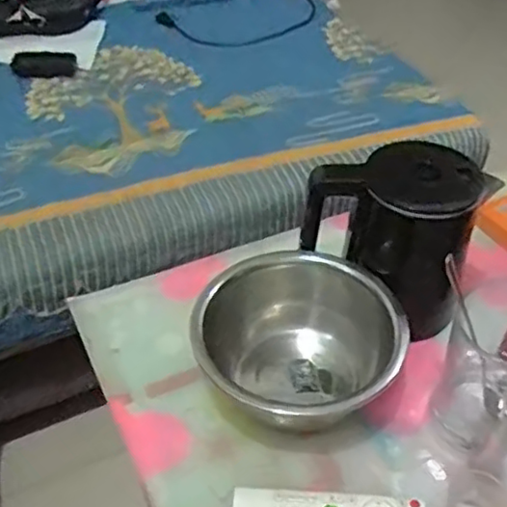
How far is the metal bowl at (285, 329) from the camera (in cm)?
61.5
